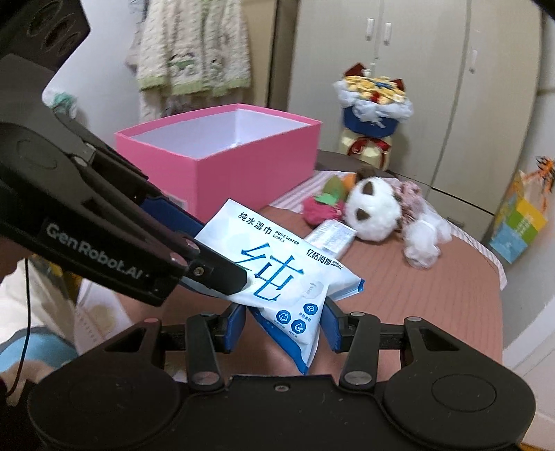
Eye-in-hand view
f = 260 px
| lens-to-spot at pixel column 292, row 30 distance | 100.9 centimeters |
| sensor-to-spot at pixel column 341, row 286 distance | 15.5 centimeters |
| the spot at pixel column 298, row 262/the spot at pixel column 85, row 202 farther from lens | the spot at pixel column 298, row 262 |
| the spot at pixel column 338, row 396 camera depth | 5.2 centimeters |
| the spot at pixel column 228, row 359 camera distance | 19.7 centimeters |
| distance the spot at pixel column 298, row 262 to the spot at pixel column 85, row 202 | 11.6 centimeters |
| camera depth of the spot at pixel column 326, row 350 | 21.3 centimeters |
